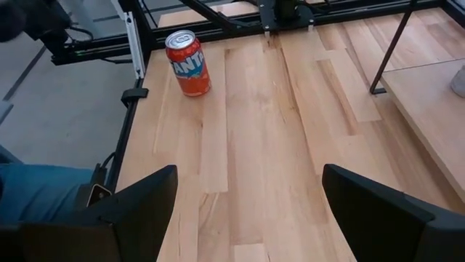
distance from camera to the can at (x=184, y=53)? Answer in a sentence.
The camera is separated from the can at (x=184, y=53) by 41.2 centimetres.
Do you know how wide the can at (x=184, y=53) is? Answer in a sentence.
A grasp on the can at (x=184, y=53) requires a jaw opening of about 6.1 centimetres.
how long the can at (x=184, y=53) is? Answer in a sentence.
The real-world length of the can at (x=184, y=53) comes to approximately 12.6 centimetres.
